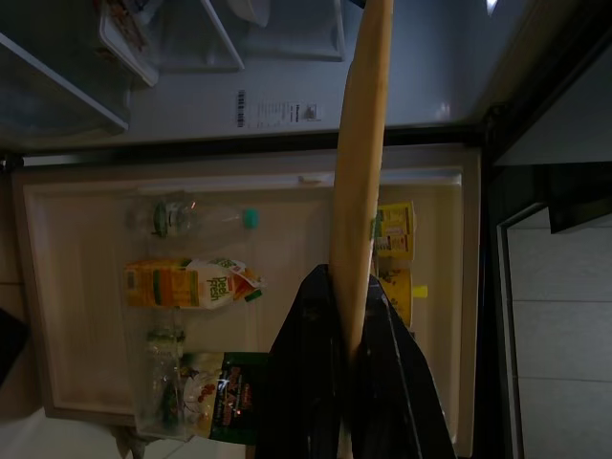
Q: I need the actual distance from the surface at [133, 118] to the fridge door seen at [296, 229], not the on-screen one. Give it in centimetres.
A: 36.1 centimetres
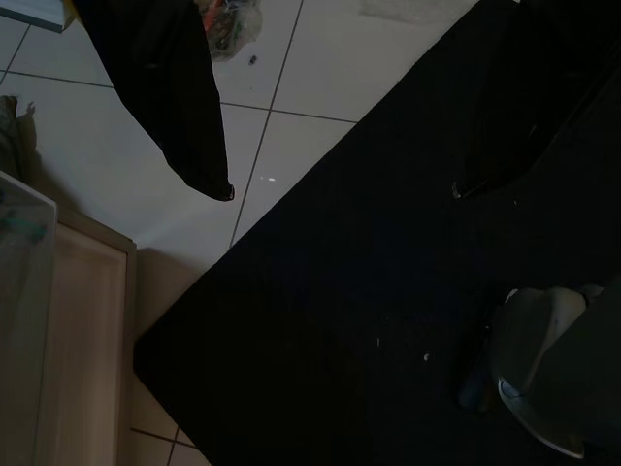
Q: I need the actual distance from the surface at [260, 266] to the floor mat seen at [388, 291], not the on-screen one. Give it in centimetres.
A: 20.9 centimetres
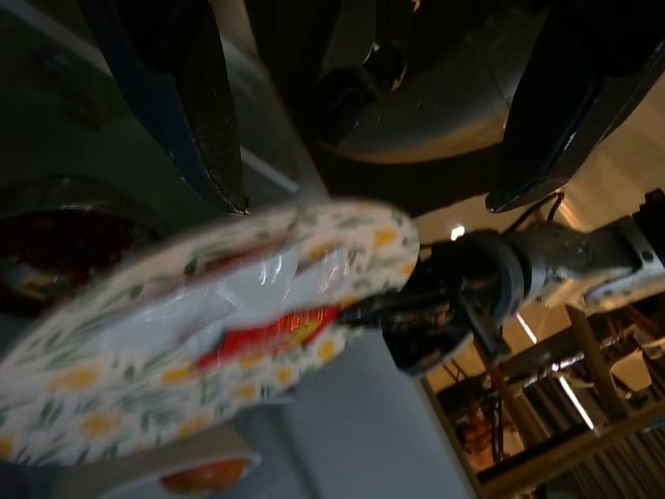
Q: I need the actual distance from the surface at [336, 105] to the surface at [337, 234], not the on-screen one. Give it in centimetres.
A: 36.9 centimetres
